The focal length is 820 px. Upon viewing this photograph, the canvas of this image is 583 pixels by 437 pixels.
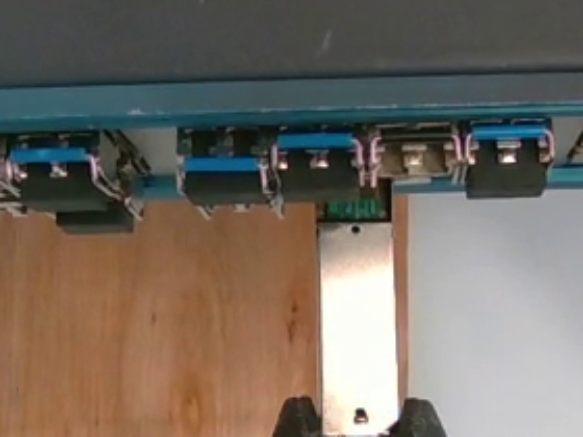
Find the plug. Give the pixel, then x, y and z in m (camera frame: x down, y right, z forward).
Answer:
(361, 313), at (0.016, 0.012, 0.136)

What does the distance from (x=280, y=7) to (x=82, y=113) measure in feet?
0.10

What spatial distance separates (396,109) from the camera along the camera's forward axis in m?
0.12

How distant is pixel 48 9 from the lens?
0.13 m

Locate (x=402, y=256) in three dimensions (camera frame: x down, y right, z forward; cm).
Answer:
(2.0, 5.9, 42.5)

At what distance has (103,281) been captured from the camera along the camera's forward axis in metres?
0.43

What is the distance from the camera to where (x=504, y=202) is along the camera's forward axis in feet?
1.42

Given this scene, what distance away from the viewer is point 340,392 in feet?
0.43

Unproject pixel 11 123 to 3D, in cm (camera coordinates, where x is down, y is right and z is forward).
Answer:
(-1.3, -4.0, 12.4)

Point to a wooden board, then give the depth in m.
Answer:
[153, 333], 0.416 m

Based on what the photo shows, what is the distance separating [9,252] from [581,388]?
30.3 cm

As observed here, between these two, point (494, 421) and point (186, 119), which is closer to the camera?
point (186, 119)

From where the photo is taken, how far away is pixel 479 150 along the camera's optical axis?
12.3 cm

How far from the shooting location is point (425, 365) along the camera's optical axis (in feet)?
1.35

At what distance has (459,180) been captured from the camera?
0.13 meters

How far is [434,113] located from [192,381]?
31.3 centimetres

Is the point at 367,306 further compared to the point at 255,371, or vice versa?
the point at 255,371

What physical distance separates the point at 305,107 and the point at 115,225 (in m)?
0.04

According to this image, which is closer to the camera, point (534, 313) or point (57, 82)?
point (57, 82)
